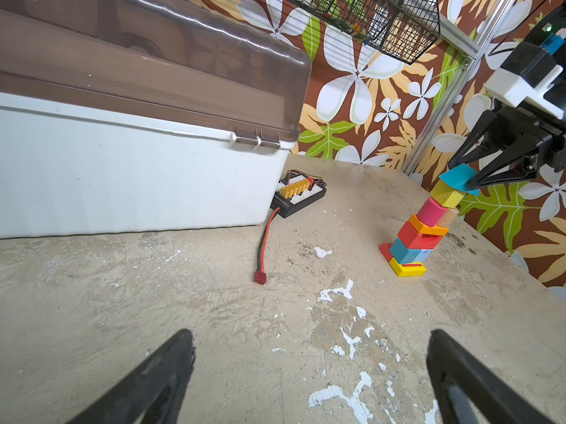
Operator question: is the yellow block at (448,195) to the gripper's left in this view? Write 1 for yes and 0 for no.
0
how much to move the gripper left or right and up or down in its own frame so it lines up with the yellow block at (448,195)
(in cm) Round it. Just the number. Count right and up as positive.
19, -4
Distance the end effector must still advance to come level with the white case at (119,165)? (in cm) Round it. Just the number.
15
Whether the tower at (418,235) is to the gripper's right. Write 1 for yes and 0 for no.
1
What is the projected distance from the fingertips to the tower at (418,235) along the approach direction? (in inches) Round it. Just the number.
9
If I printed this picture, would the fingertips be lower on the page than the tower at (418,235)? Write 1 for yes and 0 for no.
1
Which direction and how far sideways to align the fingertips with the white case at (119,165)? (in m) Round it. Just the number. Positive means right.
-0.17
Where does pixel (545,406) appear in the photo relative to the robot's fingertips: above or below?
below
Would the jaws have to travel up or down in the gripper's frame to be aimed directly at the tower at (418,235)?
down
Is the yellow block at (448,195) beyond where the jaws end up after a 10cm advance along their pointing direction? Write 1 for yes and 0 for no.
1
